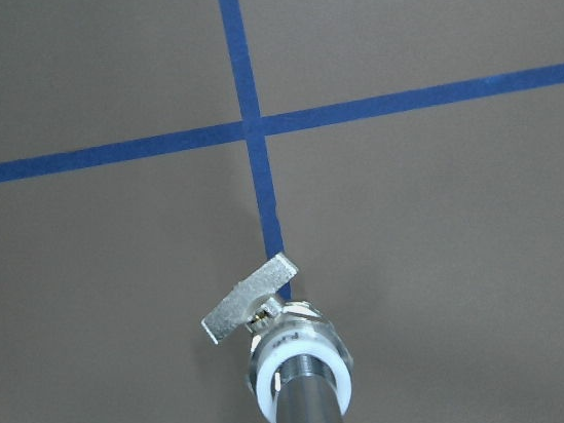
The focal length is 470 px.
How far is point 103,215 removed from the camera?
24.7 cm

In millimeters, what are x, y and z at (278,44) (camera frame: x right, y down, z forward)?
(-2, -84, 238)

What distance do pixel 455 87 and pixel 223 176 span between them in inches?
5.01

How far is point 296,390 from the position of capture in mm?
170

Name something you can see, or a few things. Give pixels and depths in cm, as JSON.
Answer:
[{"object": "pipe", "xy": [310, 418], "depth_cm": 15.5}]

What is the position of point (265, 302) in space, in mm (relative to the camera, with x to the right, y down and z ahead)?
(-8, 42, 221)

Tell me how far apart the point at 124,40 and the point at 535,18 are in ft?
0.68

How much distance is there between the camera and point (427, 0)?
0.24 m

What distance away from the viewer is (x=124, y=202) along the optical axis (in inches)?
9.70

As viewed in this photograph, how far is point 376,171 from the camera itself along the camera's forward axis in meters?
0.25

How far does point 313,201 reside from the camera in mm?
249

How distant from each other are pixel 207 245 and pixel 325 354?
0.300ft

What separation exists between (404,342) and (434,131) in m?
0.11

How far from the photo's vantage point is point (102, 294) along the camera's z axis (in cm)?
25.2

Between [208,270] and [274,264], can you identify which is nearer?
[274,264]

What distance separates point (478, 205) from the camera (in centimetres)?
25.1

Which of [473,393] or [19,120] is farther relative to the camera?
[473,393]
